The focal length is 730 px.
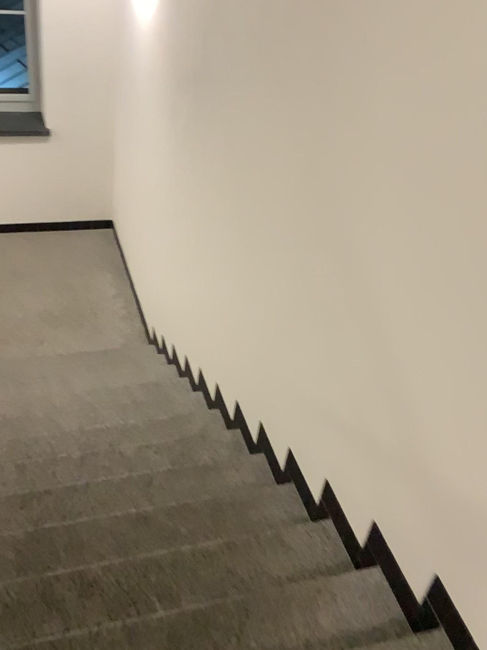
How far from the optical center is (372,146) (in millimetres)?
2112

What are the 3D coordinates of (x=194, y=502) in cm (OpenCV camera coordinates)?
(-19, 70, 284)

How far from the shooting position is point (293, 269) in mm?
2748

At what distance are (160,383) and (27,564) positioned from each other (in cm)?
209

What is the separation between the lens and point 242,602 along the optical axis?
217 centimetres

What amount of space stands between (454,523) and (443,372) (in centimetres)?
39

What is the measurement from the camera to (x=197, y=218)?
13.0 ft

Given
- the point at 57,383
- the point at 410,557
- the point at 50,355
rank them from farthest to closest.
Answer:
the point at 50,355
the point at 57,383
the point at 410,557

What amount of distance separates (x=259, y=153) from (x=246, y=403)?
1168mm

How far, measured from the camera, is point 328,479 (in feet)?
8.50

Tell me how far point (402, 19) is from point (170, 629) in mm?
1765

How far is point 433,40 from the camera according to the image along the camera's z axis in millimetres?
1777

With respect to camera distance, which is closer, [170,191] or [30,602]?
[30,602]

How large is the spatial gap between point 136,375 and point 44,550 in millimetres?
2098

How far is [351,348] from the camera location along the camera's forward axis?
2.35 metres

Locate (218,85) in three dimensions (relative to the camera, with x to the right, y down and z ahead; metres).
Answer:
(-0.12, -1.13, 3.44)

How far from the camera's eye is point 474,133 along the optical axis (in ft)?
5.44

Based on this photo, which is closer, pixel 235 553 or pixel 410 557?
pixel 410 557

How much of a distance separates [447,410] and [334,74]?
110 cm

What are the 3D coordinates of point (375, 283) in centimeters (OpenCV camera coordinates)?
(39, -12, 217)

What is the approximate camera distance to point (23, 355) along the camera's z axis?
490 cm

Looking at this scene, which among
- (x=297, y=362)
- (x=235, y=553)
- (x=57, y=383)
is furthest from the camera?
(x=57, y=383)
